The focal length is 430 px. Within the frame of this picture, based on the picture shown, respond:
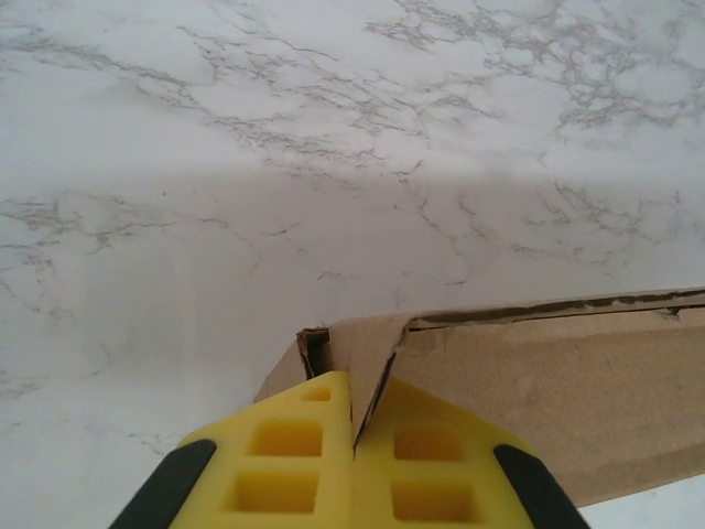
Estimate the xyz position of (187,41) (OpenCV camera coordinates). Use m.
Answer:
(-0.122, -0.165, 0.319)

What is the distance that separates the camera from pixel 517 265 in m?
0.329

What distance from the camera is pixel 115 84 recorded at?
289 mm

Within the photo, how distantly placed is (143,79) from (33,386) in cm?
20.7

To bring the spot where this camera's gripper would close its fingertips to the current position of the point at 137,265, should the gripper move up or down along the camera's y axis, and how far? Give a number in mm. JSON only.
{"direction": "up", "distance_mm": 28}

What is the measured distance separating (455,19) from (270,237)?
30.0 cm

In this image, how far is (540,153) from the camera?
14.96 inches

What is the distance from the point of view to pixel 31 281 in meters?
0.233

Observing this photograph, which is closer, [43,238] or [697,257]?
[43,238]

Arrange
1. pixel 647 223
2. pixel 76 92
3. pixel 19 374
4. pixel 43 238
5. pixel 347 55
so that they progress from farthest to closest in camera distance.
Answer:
pixel 647 223 → pixel 347 55 → pixel 76 92 → pixel 43 238 → pixel 19 374

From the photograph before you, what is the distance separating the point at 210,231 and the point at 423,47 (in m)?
0.260

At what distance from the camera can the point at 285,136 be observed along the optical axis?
0.312 m

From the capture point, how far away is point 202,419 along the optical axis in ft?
0.762

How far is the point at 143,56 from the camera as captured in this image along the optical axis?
0.996 ft

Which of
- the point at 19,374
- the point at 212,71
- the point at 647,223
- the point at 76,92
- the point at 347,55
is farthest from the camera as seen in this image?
the point at 647,223

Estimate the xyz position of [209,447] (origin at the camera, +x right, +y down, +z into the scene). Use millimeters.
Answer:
(-20, 27, 62)

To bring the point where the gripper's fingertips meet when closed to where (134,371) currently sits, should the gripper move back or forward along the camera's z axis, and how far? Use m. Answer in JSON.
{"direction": "forward", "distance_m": 0.136}

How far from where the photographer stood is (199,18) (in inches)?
12.98

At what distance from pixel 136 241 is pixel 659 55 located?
58.6cm

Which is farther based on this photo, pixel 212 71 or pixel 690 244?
pixel 690 244

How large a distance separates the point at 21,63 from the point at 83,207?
112 mm

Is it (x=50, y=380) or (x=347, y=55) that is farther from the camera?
(x=347, y=55)

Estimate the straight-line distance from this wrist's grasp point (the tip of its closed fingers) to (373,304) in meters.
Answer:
0.189

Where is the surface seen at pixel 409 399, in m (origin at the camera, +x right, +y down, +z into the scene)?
(0.011, 0.025, 0.078)

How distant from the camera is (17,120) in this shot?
0.262 metres

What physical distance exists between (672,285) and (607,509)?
19.9cm

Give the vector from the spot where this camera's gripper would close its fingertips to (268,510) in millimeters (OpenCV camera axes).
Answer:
(-13, 5, -35)
